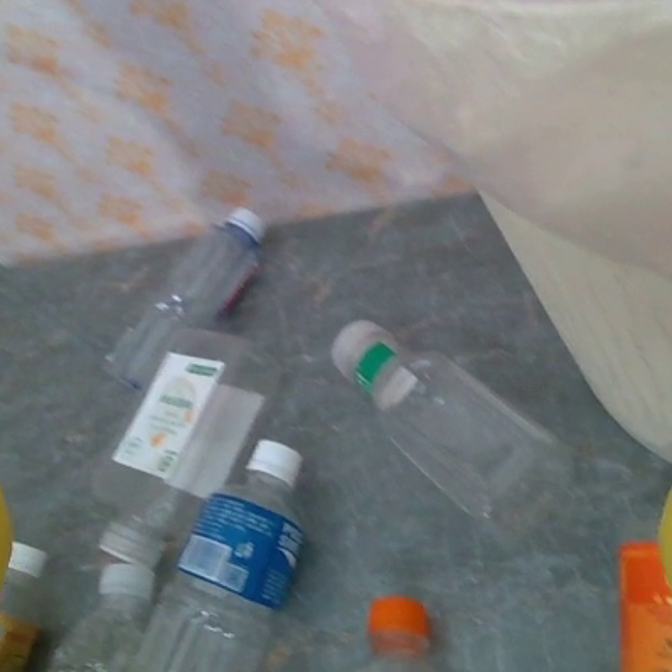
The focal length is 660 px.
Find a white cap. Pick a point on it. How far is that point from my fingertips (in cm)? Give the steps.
Where the fingertips would meet: pixel (334, 509), depth ≈ 9.3 cm
White cap: pixel (275, 460), depth ≈ 41.1 cm
Forward = object depth - fingertip depth = 41.1 - 9.3 = 31.8 cm
Right of the fingertips ≈ -3.6 cm
Down from the fingertips ≈ 8.9 cm
Straight-line distance = √(forward² + right² + down²) = √(31.8² + (-3.6)² + 8.9²) = 33.2 cm
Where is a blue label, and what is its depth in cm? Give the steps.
Pixel: (245, 546)
Opposite edges: (196, 528), (294, 569)
Apparent size = √((294 - 196)² + (569 - 528)²) = 106 px
True size ≈ 6.1 cm
Distance = focal length × true size / apparent size = 660 × 6.1 / 106 = 38.0 cm
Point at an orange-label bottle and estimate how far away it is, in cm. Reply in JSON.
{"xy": [656, 645], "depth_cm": 25.5}
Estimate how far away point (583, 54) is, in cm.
12.6
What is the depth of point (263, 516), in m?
0.376
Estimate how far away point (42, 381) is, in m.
0.641
